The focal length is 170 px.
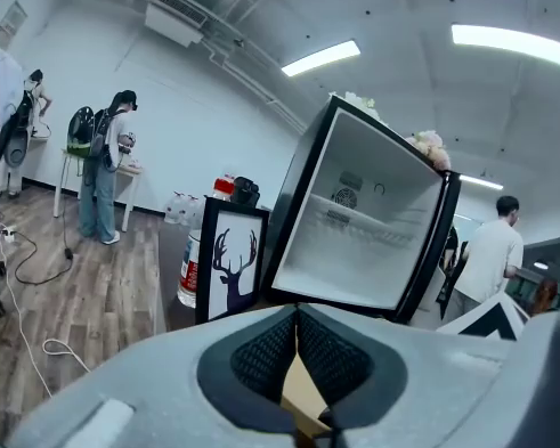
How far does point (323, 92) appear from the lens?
3.212m

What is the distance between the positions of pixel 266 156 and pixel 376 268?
11.712ft

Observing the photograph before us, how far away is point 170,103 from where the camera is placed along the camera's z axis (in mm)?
2281

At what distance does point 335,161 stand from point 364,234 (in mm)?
287

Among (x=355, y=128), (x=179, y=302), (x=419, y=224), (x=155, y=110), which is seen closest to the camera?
(x=179, y=302)

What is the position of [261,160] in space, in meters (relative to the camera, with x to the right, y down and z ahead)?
(-0.410, -1.384, 3.607)

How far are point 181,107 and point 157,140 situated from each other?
688 mm

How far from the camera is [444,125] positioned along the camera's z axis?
7.531ft

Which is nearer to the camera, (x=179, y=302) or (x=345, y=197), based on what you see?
(x=179, y=302)

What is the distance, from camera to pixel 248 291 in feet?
1.103

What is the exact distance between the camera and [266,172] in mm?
3739

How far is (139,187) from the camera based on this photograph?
2479 mm

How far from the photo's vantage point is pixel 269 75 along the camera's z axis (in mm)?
2723

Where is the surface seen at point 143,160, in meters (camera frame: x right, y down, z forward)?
(-2.263, -1.020, 2.369)

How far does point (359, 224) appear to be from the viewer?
58.5 centimetres

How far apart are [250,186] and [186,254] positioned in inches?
104.83

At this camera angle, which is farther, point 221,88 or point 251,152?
point 251,152

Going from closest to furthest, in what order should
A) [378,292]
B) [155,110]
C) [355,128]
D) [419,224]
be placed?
1. [355,128]
2. [419,224]
3. [378,292]
4. [155,110]

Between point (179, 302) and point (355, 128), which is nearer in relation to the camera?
point (179, 302)

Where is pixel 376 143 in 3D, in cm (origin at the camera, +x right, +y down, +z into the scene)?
(24.2, -20.6, 36.8)

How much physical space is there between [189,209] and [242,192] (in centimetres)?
112.6

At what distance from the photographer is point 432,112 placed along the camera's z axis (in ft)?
7.171

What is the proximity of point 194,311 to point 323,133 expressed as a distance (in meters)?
0.418
